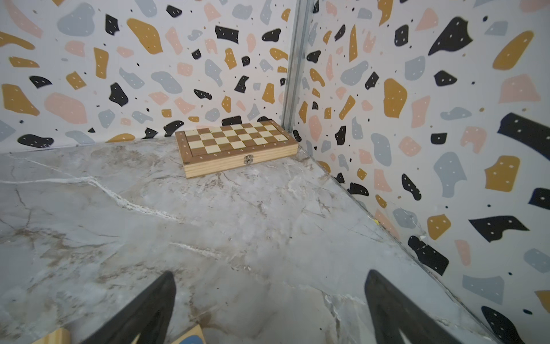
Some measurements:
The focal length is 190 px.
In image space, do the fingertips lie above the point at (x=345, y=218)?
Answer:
Nope
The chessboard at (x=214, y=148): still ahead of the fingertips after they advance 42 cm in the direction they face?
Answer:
Nope
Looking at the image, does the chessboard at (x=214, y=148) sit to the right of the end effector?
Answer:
Nope
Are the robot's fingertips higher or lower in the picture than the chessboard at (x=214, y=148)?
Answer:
Lower
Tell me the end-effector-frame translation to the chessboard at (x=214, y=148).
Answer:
11.1 cm left, 4.3 cm down, 28.7 cm forward
